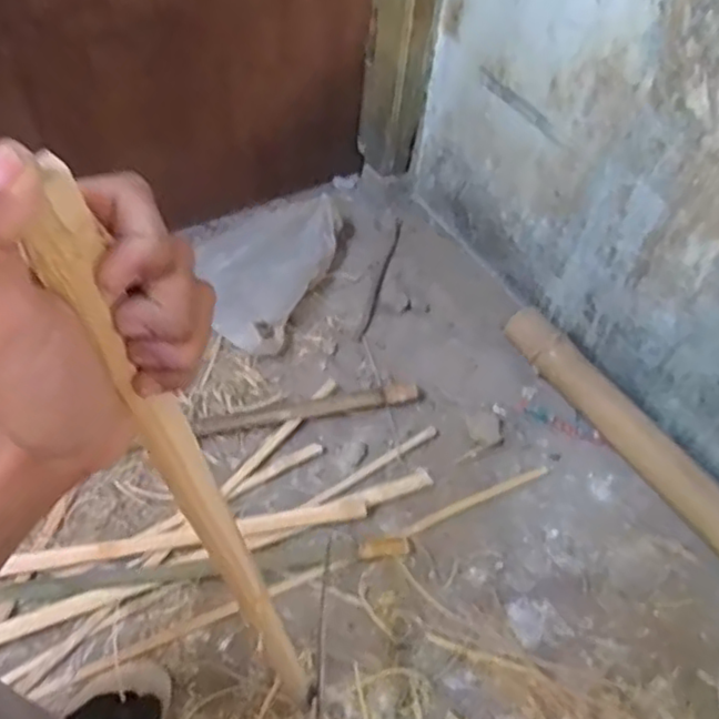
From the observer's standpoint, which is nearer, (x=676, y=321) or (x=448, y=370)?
(x=676, y=321)

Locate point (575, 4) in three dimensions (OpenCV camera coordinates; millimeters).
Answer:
(272, -447, 923)

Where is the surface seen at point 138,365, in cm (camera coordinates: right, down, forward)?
(-8.5, 0.2, 28.0)

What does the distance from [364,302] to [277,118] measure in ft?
1.173

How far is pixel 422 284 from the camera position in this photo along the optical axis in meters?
1.238

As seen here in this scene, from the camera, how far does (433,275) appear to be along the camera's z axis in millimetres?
1262

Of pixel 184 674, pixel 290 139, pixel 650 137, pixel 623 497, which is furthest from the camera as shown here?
pixel 290 139

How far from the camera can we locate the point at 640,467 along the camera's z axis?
1002 millimetres

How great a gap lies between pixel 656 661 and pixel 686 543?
0.550 feet

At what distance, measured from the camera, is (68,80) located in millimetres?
1006

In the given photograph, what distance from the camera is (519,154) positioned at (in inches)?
43.62

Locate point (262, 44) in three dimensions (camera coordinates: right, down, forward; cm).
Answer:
(-15.2, -49.2, 114.2)

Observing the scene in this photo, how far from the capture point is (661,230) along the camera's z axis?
3.042 feet

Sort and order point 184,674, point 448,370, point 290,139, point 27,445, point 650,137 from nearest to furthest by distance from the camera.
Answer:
point 27,445 < point 184,674 < point 650,137 < point 448,370 < point 290,139

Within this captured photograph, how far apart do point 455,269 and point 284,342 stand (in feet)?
1.176

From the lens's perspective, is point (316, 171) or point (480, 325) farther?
point (316, 171)

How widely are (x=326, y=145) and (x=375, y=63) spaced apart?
17.2cm

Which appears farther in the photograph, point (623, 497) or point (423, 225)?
point (423, 225)

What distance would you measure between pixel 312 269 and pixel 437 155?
0.333 meters

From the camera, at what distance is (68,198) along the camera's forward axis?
0.226 m

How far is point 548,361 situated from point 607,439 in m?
0.139

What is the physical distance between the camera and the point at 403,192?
1370mm

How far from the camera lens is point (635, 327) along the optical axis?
102.5 cm
